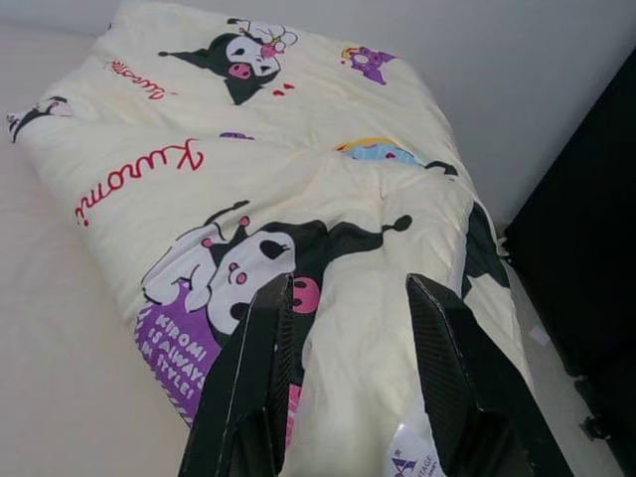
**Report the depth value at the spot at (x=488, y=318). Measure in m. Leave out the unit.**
0.434

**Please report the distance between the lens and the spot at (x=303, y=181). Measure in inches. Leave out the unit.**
17.6

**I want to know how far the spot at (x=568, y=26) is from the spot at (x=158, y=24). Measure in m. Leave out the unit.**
0.846

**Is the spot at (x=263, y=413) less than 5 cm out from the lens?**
No

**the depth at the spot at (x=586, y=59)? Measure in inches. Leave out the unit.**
35.7

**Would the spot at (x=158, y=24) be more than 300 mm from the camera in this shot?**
Yes

